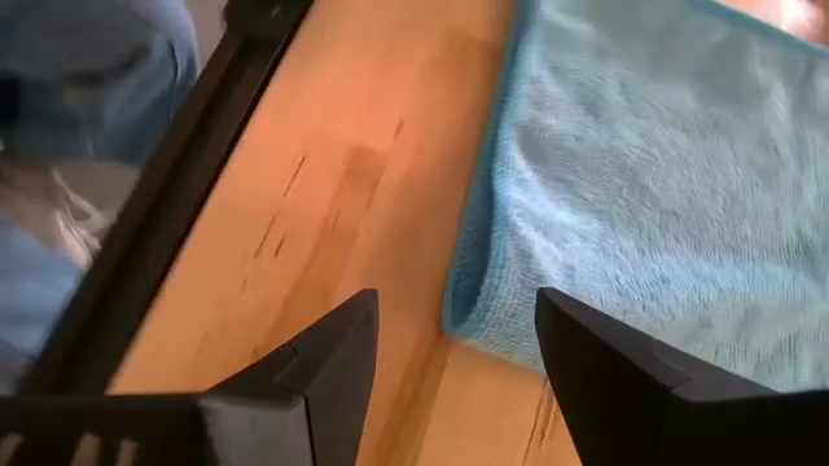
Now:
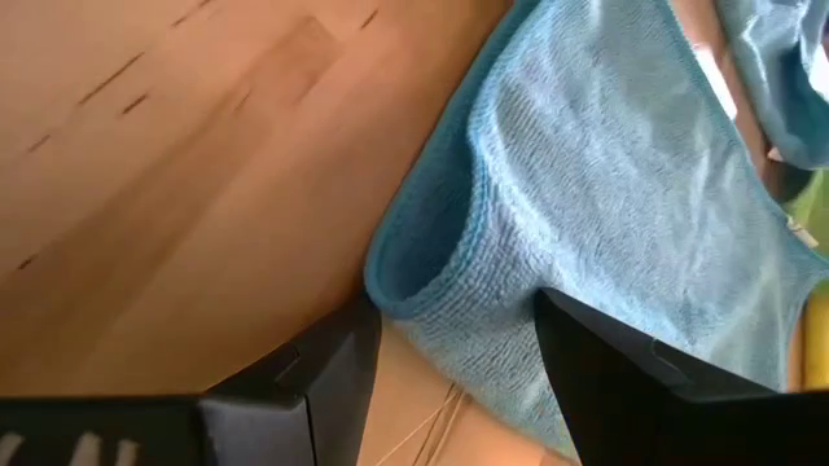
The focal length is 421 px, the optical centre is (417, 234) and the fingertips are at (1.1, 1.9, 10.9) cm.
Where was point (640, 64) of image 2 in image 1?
[659, 37]
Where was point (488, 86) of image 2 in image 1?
[504, 132]
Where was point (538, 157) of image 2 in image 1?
[569, 168]
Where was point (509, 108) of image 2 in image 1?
[528, 140]
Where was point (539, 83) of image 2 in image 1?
[551, 107]
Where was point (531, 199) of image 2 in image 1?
[573, 206]
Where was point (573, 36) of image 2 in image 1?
[572, 54]
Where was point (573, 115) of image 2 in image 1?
[593, 118]
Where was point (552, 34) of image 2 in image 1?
[548, 63]
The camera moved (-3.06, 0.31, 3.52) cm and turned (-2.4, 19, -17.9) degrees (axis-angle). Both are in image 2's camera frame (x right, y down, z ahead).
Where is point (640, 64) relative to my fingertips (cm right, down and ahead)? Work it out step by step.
In image 1: (659, 37)
Lens distortion: small
Corrected for the turn = (659, 37) rotated by (2.4, -19, 17.9) degrees = (545, 98)
Disparity in x = 545 - 640 = -95 px
Pixels from centre = 545 - 417 = 128 px
Depth = (focal length * move right - pixels from centre * move ahead) / disparity = (421 * (-3.06) - 128 * 3.52) / (-95) = (-1288.26 - 450.56) / (-95) = -1738.82 / (-95) = 18.3 cm
Right of the camera: about 9.8 cm
Down from the camera: about -7.5 cm
Offset = (right, down, depth) - fingertips = (9.8, -7.5, 18.3) - (1.1, 1.9, 10.9) = (8.7, -9.4, 7.4) cm
Would the fingertips close on that exact spot? no
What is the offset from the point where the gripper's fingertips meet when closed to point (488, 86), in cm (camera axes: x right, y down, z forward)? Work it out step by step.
In image 1: (504, 132)
Lens distortion: small
Corrected for the turn = (504, 132) rotated by (2.4, -19, 17.9) degrees = (395, 126)
Disparity in x = 395 - 488 = -93 px
Pixels from centre = 395 - 417 = -22 px
Depth = (focal length * move right - pixels from centre * move ahead) / disparity = (421 * (-3.06) - (-22) * 3.52) / (-93) = (-1288.26 - (-77.44)) / (-93) = -1210.82 / (-93) = 13.0 cm
Right of the camera = (x - centre x) * depth / focal length = (488 - 417) * 13.0 / 421 = 2.2 cm
Down from the camera = (y - centre y) * depth / focal length = (86 - 234) * 13.0 / 421 = -4.6 cm
Offset = (right, down, depth) - fingertips = (2.2, -4.6, 13.0) - (1.1, 1.9, 10.9) = (1.1, -6.5, 2.1) cm
Would the fingertips close on that exact spot? no
